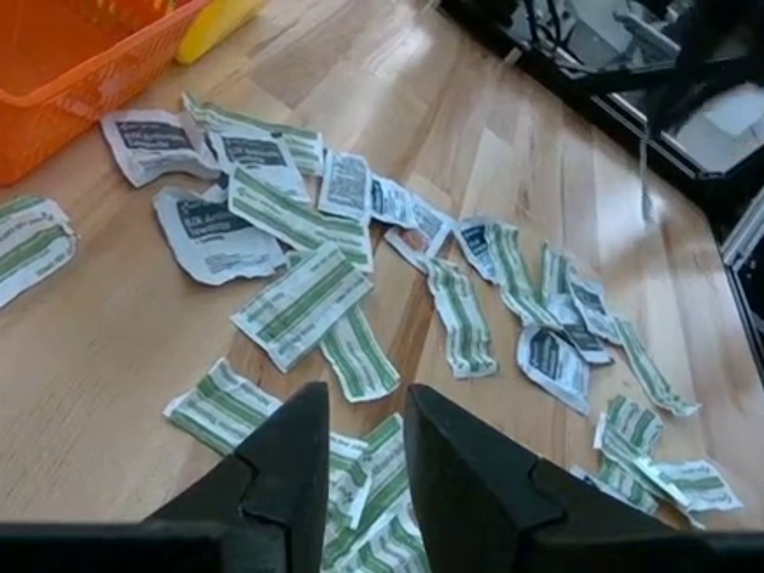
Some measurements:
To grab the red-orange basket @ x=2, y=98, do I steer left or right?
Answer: left
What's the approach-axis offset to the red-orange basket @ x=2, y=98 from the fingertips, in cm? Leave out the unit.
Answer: 9.7
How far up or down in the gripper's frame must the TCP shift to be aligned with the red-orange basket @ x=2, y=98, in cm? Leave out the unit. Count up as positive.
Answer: 6.0
